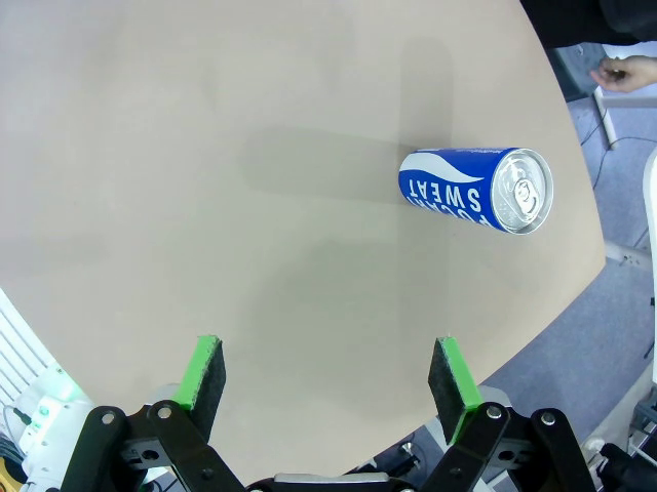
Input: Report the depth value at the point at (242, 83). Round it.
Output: Roughly 26 cm from the viewpoint.
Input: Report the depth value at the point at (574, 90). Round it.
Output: Roughly 88 cm from the viewpoint.
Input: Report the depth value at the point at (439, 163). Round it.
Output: Roughly 25 cm from the viewpoint.
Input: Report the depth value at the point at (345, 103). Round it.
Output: Roughly 29 cm from the viewpoint.
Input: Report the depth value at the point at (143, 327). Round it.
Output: Roughly 29 cm from the viewpoint.
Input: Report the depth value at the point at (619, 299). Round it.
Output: Roughly 171 cm from the viewpoint.
